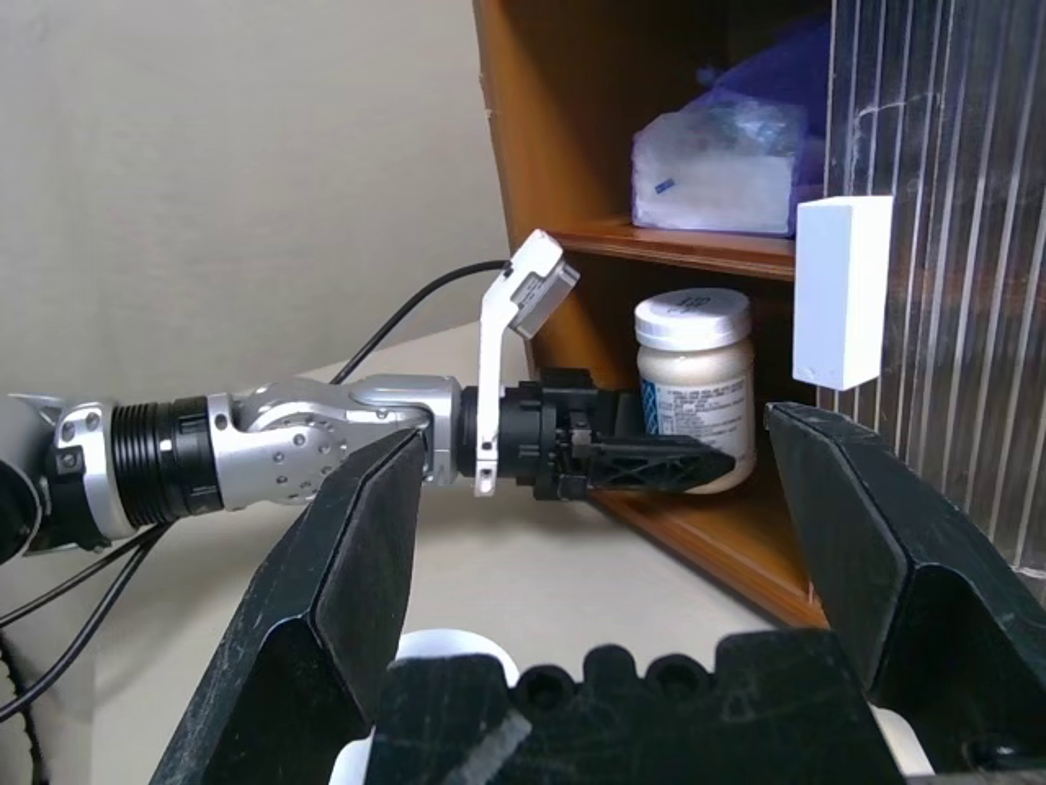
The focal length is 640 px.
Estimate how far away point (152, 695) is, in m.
0.262
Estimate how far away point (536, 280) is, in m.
0.299
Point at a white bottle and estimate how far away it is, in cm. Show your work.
Position in the image: (692, 331)
Edges: (642, 396), (751, 386)
Span in the image = √((751 - 642)² + (396 - 386)²) = 109 px
Actual span ≈ 5.0 cm
Depth = focal length × actual span / span in the image = 640 × 5.0 / 109 = 29.4 cm
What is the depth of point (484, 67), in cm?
33.4
